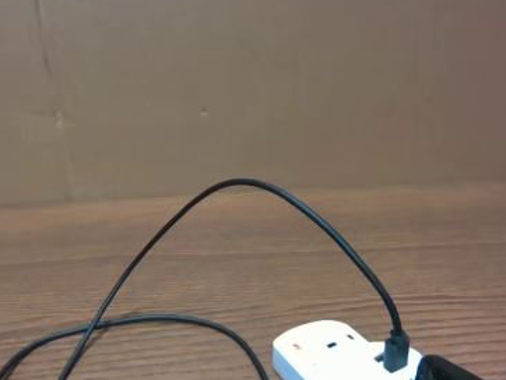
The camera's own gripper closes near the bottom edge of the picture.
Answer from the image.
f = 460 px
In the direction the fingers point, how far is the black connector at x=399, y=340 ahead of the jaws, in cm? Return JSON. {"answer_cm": 12.5}
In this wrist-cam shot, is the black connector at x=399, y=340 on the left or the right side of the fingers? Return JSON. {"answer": "right"}
